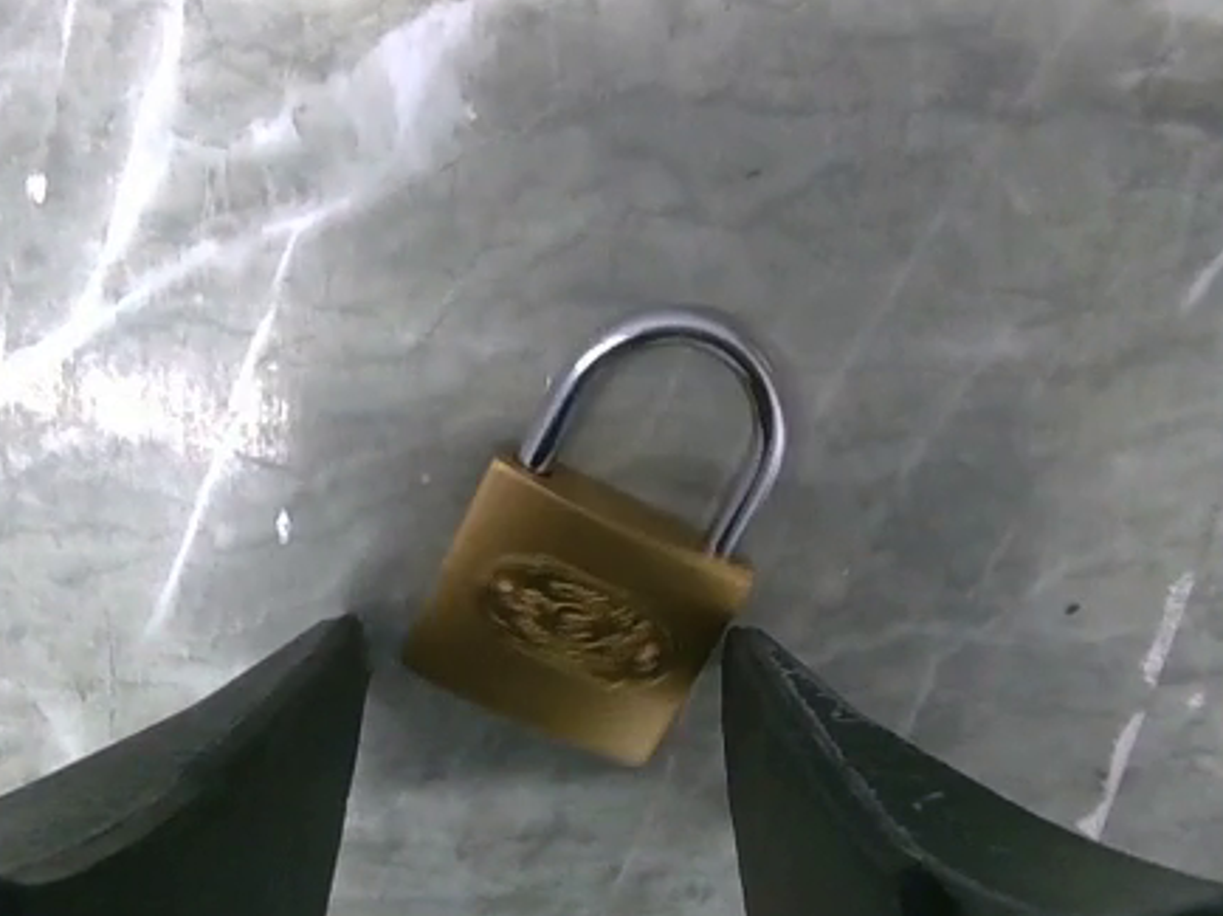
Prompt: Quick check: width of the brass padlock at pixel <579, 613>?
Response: About 38 mm.

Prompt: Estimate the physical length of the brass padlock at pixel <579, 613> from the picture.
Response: About 61 mm.

